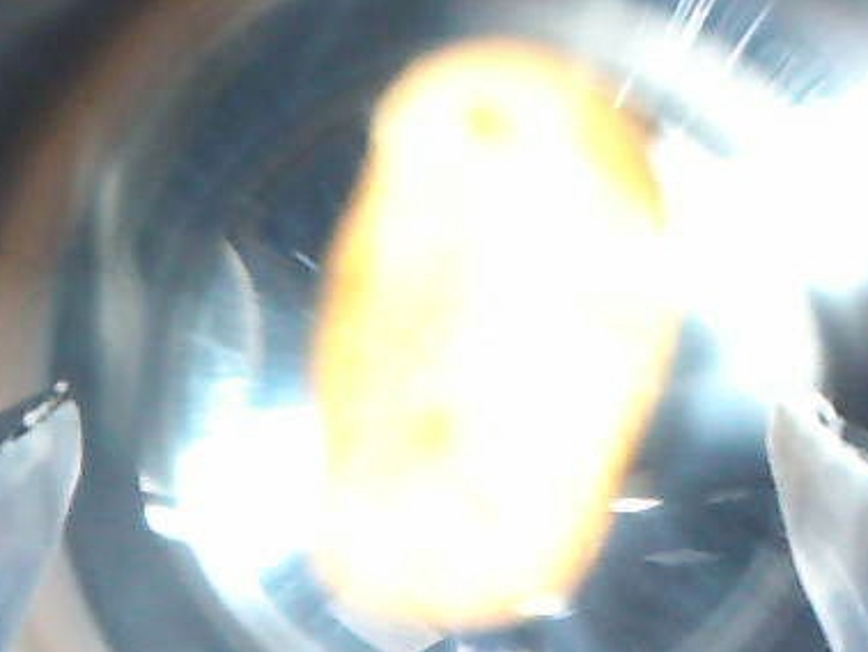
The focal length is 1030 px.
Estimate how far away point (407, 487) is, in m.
0.152
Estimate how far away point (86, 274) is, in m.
0.201
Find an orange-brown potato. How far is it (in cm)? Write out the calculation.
Pixel: (483, 359)
Endpoints: (318, 309), (666, 372)
Span in pixels = √((666 − 318)² + (372 − 309)²) = 354 px
Actual span ≈ 5.6 cm
Distance = focal length × actual span / span in pixels = 1030 × 5.6 / 354 = 16.3 cm
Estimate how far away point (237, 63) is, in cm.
20.9
